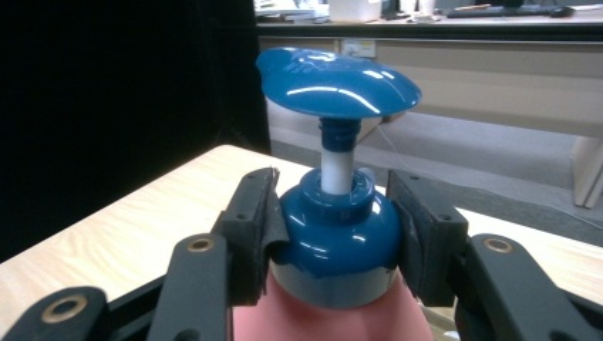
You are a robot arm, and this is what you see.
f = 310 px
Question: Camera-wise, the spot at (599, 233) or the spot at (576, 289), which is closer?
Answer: The nearer one is the spot at (576, 289).

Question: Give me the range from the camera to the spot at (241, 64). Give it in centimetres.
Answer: The spot at (241, 64) sits about 142.7 centimeters away.

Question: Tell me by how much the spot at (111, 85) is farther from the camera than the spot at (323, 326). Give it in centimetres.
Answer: It's 96.6 centimeters deeper.

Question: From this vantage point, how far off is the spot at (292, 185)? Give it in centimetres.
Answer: 54.2 centimeters or so.

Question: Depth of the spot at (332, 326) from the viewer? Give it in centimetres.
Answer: It's about 7.3 centimeters away.

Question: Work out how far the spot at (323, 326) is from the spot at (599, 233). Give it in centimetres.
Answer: Roughly 165.4 centimeters.

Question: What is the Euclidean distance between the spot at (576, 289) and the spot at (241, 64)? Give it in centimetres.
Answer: 138.5 centimeters

